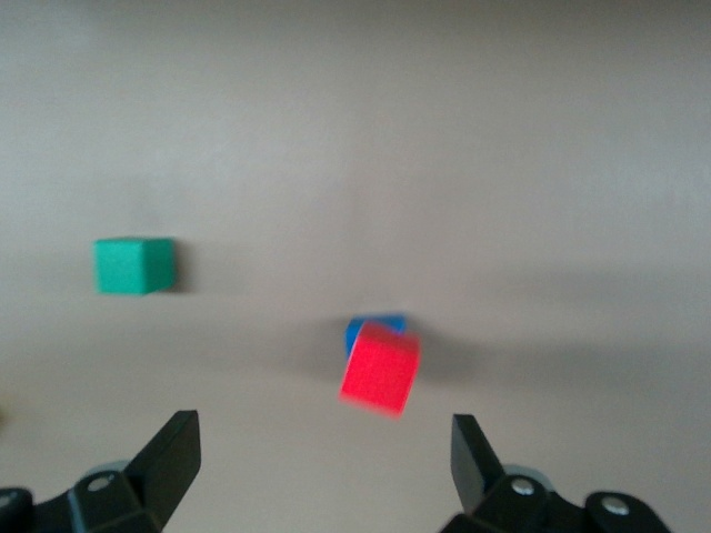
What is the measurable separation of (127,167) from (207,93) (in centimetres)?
11.0

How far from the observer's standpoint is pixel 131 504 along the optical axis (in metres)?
0.101

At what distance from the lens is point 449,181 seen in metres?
0.389

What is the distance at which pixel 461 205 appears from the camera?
0.390 metres

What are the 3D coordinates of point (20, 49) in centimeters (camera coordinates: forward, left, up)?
(42.5, 33.6, 21.8)

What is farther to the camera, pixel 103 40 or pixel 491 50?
pixel 103 40

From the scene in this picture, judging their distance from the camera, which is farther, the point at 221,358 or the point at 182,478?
the point at 221,358

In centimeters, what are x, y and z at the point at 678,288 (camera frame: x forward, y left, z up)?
(37.5, -28.2, -1.8)

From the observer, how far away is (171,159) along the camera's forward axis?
420 mm

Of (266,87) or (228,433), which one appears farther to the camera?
(228,433)

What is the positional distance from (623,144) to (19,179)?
0.586 meters

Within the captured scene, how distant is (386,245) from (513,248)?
0.116 m

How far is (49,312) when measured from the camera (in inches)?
18.05

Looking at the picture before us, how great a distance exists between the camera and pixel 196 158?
0.416 meters

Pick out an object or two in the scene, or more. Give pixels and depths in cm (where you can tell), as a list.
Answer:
- red block (380, 368): 31.7 cm
- blue cube (354, 331)

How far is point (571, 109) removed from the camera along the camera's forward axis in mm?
368

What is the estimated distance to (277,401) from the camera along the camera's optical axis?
0.437 metres

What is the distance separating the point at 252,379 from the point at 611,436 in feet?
1.147
